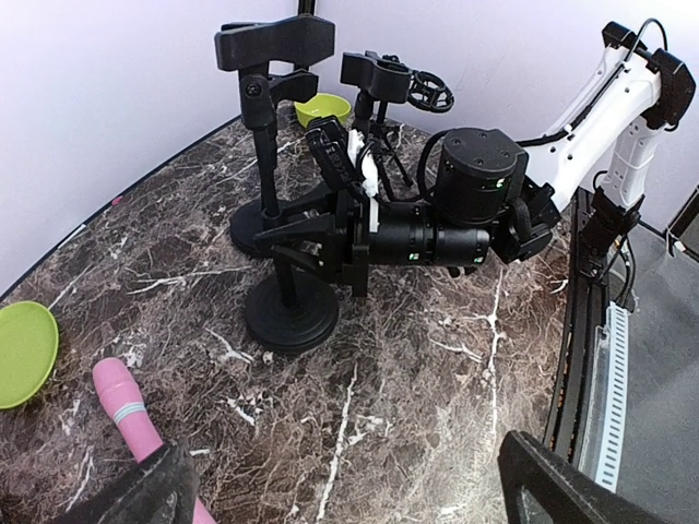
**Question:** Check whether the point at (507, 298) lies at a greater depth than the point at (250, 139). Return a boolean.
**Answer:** False

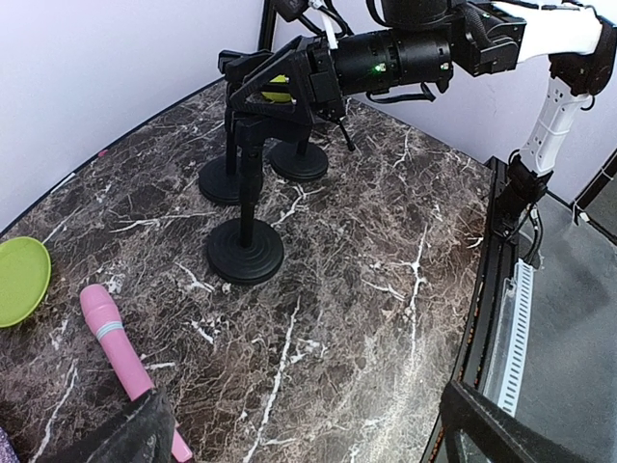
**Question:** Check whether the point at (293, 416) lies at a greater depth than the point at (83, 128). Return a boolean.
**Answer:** False

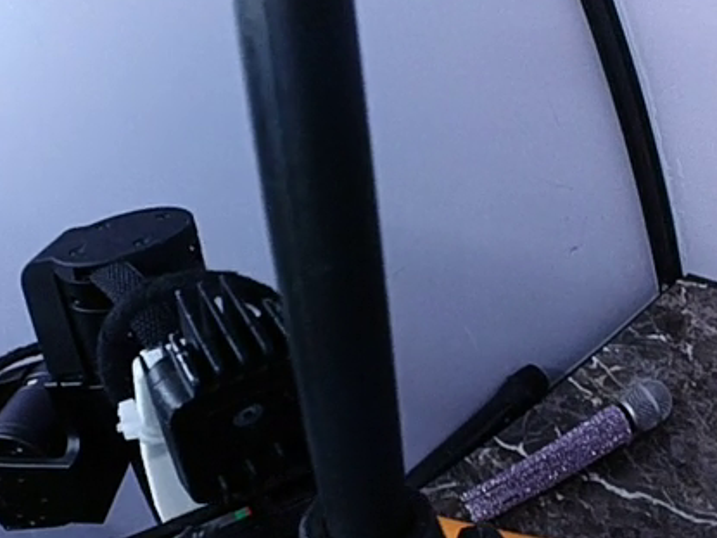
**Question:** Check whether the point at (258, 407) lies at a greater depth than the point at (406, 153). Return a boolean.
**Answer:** False

